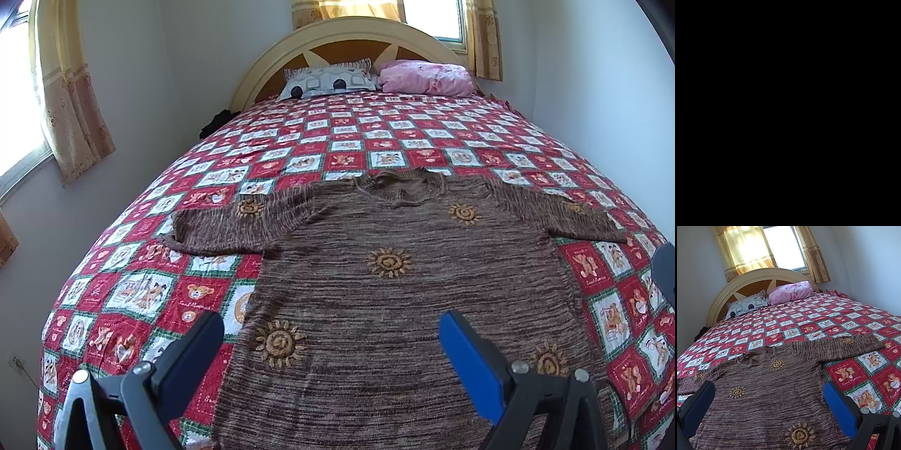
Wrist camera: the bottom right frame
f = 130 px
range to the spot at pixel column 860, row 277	1741 millimetres
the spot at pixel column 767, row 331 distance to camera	780 millimetres
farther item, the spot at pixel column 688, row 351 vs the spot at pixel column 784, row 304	The spot at pixel column 784, row 304
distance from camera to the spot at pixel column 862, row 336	443 millimetres
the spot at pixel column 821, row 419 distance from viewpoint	217 millimetres
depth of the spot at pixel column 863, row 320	600 millimetres
